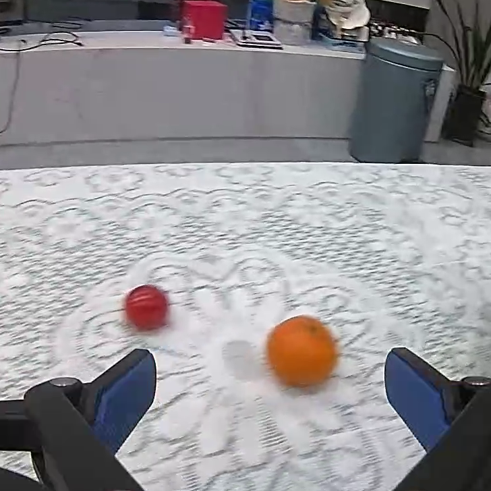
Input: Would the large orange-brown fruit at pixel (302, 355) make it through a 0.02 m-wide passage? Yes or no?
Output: No.
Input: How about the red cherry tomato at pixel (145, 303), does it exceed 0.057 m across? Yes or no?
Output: No.
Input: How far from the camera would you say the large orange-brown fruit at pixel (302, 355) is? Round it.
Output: Approximately 0.30 m.
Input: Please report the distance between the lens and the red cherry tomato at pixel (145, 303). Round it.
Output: Approximately 0.32 m.
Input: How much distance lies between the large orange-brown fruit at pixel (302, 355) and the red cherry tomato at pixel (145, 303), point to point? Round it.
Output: Approximately 0.11 m.
